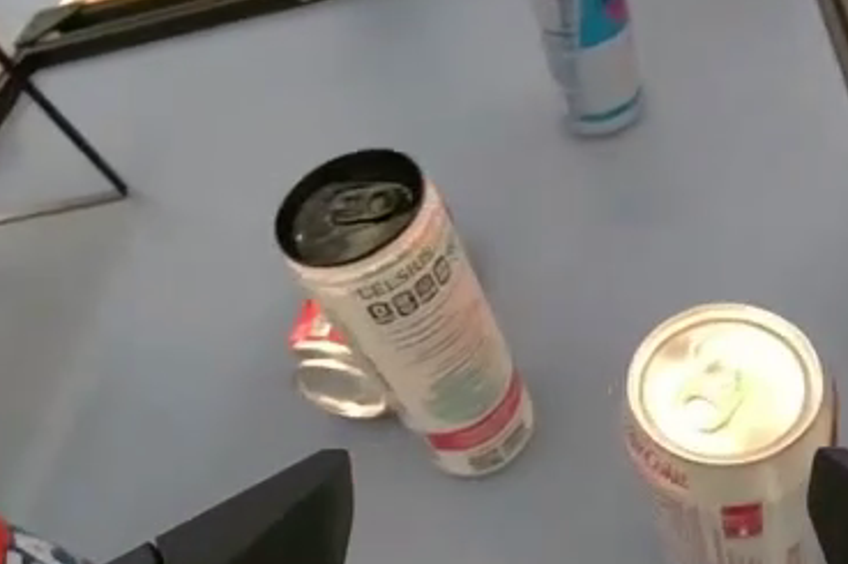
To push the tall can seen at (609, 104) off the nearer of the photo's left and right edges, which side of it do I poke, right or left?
left
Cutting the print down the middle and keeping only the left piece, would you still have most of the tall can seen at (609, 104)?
no
